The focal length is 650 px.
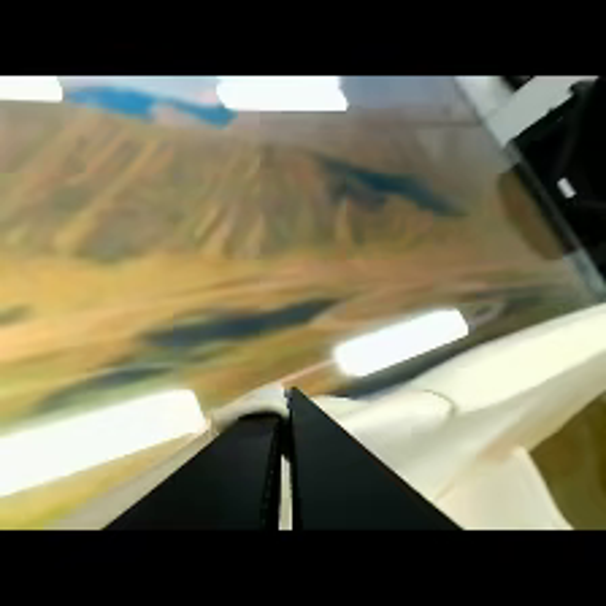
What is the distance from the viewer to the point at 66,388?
1.694ft

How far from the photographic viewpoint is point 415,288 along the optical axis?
82.3 cm

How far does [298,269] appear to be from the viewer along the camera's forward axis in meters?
0.726

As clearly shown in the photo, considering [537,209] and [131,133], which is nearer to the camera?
[131,133]

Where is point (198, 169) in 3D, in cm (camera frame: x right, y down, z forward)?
(-9.1, -15.7, 70.7)

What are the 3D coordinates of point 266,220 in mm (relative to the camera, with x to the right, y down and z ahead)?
(-18, -105, 734)

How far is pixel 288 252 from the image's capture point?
2.389 ft

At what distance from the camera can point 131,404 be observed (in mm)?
541

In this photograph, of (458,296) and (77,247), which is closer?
(77,247)

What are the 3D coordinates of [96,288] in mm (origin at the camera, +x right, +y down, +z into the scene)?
(-165, -22, 574)

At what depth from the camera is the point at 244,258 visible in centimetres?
68.9

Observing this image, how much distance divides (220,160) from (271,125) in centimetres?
11.7

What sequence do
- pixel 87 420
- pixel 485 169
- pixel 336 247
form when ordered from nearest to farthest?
pixel 87 420
pixel 336 247
pixel 485 169

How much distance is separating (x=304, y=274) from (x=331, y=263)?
0.161ft

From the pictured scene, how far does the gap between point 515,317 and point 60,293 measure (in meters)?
0.640

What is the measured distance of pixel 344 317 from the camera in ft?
2.377

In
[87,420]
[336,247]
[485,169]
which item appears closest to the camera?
[87,420]

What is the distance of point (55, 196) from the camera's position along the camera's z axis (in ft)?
1.941

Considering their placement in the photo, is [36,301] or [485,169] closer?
[36,301]

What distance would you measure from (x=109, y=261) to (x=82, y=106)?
0.176 meters

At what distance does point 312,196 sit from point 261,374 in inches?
10.83

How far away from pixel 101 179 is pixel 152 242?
0.254ft

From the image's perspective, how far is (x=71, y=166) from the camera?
614mm
